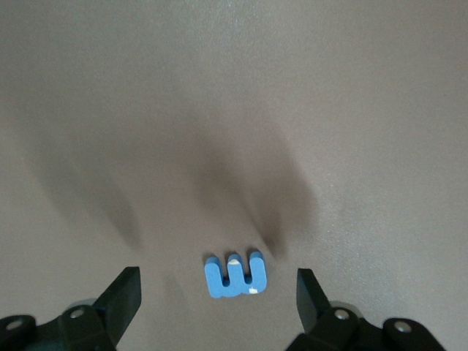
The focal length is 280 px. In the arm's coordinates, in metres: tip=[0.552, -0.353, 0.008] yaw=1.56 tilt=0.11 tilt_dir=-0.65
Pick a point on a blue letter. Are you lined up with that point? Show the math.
Blue letter: pixel (235, 276)
Where the gripper would land: (220, 277)
Offset right in the picture ≈ 0.009 m
Offset up in the picture ≈ 0.002 m
Picture right, in the arm's axes = (cos(yaw), sin(yaw)) = (cos(1.56), sin(1.56)) = (0.011, 1.000)
Picture up, in the arm's axes = (-sin(yaw), cos(yaw)) = (-1.000, 0.011)
Move = offset right * picture right + offset up * picture up = 0.009 * (0.011, 1.000) + 0.002 * (-1.000, 0.011) = (-0.002, 0.009) m
New position = tip + move = (0.552, -0.353) + (-0.002, 0.009) = (0.550, -0.344) m
Length of the move = sqrt((-0.002)^2 + 0.009^2) = 0.009 m
Lined up (within 0.02 m)? 0.009 < 0.02, so yes
